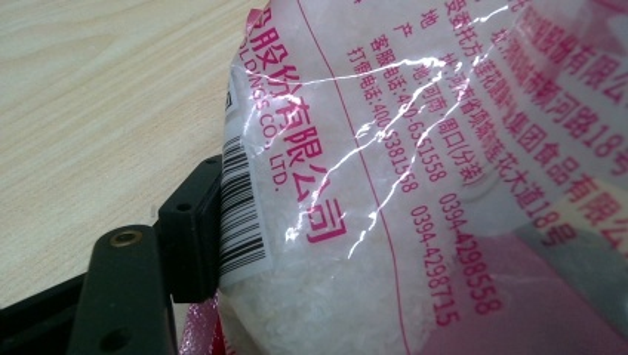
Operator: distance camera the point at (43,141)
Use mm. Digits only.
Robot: 117
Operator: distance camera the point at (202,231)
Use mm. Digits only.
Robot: 66
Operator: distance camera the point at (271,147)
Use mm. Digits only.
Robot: 71
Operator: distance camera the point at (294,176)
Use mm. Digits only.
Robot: 68
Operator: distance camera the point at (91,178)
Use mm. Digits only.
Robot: 112
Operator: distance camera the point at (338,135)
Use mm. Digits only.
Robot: 70
